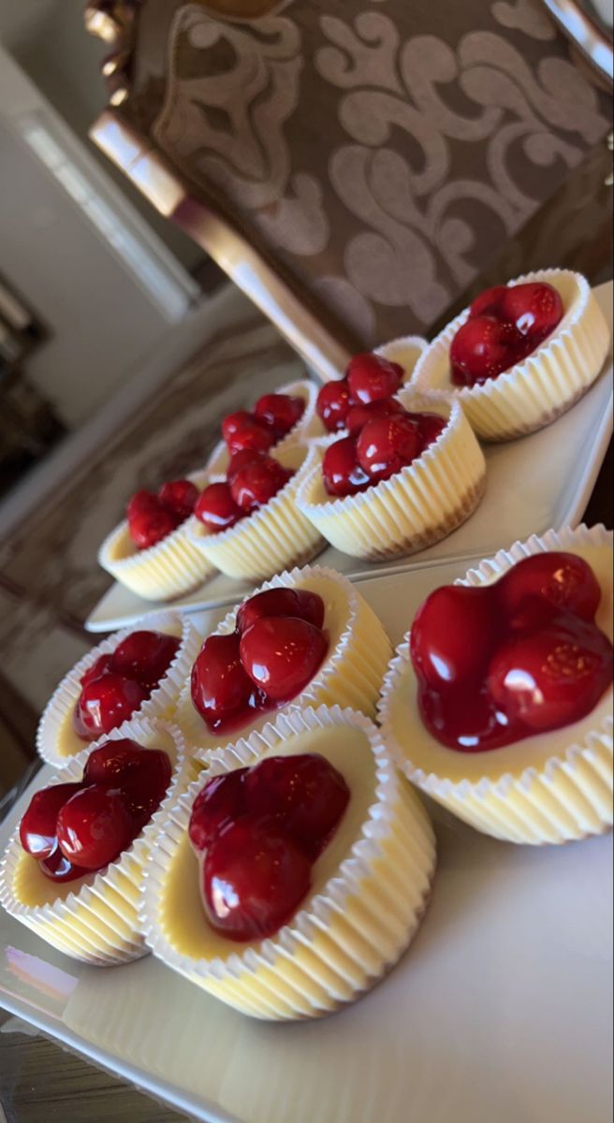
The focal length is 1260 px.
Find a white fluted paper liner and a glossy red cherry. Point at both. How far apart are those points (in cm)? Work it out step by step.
White fluted paper liner: pixel (338, 897), depth ≈ 26.2 cm
Glossy red cherry: pixel (253, 880), depth ≈ 26.1 cm
Difference in the image plane ≈ 1.8 cm
Depth difference = 26.2 − 26.1 = 0.1 cm
Distance = √(difference in the image plane² + depth difference²) = √(1.8² + 0.1²) = 1.8 cm
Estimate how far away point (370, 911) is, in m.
0.266
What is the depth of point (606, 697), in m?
0.251
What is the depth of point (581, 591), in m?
0.260
